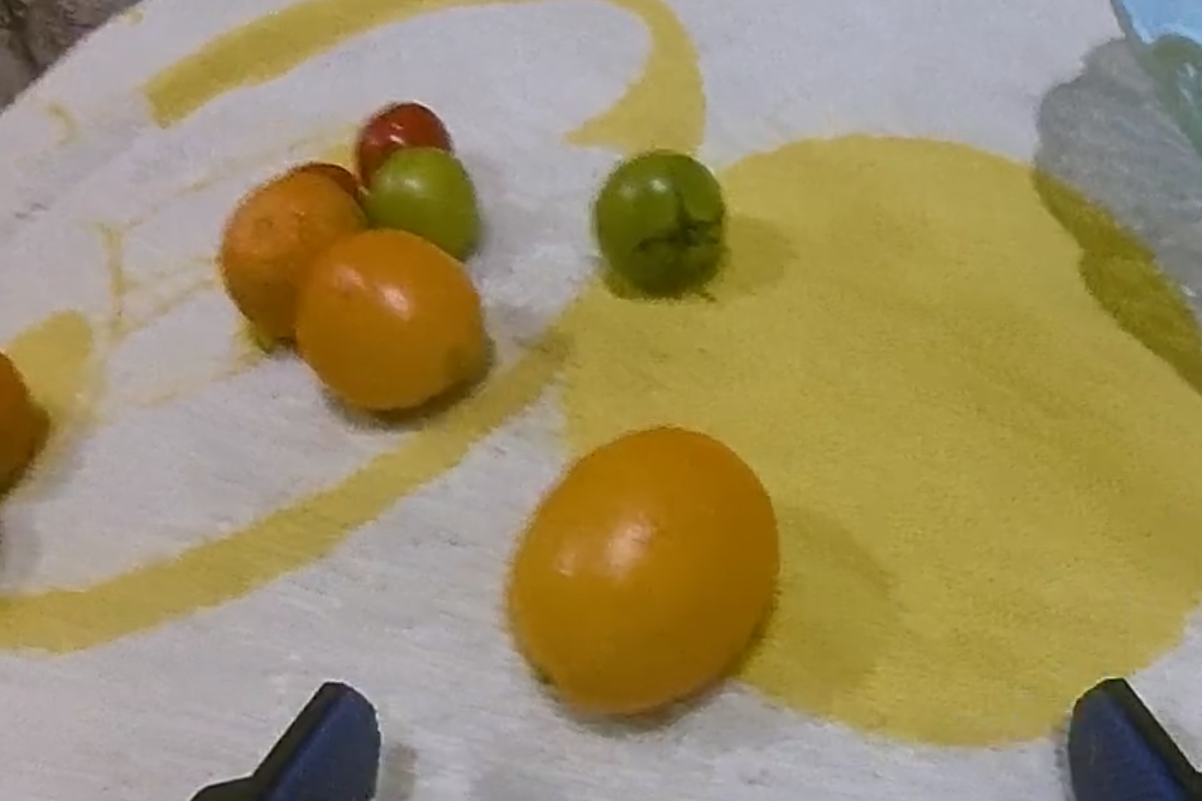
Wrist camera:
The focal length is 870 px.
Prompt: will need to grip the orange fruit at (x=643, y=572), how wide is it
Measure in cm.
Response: 3.5

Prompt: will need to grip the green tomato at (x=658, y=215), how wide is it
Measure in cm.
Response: 2.8

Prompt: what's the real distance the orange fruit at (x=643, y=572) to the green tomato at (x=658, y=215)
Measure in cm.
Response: 9.0

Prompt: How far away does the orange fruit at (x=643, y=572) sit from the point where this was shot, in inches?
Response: 4.4

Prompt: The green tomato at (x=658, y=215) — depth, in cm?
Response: 17.4

